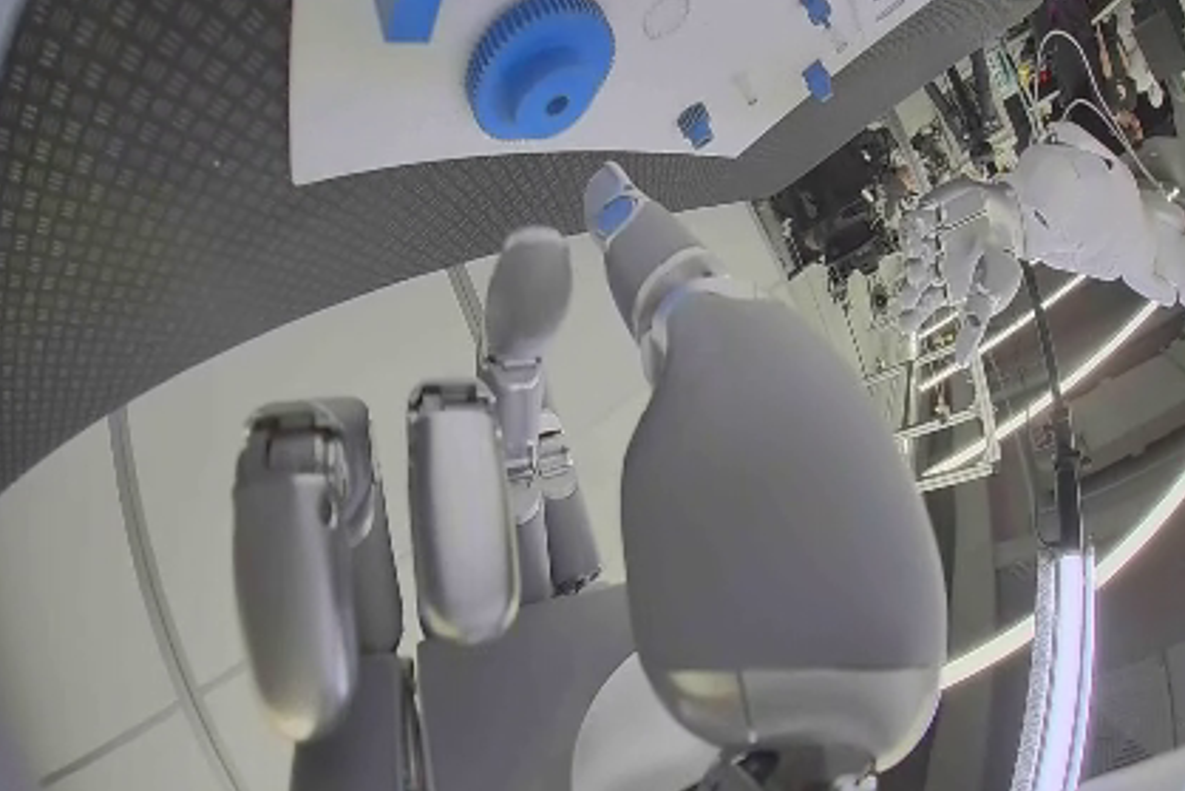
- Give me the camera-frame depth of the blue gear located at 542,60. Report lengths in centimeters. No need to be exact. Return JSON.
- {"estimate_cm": 12}
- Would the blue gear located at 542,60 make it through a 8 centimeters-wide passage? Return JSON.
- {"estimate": true}
